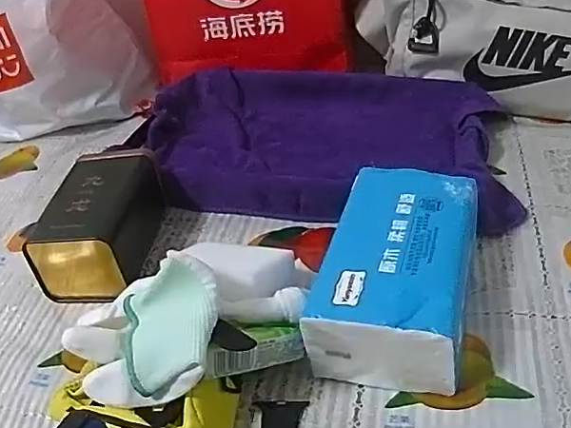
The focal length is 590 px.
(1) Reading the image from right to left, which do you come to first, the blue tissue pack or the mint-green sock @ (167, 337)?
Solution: The blue tissue pack.
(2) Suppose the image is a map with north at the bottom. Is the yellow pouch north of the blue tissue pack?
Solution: Yes.
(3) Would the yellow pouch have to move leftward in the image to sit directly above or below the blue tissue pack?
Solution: No.
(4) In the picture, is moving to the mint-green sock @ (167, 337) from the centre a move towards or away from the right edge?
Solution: Away from.
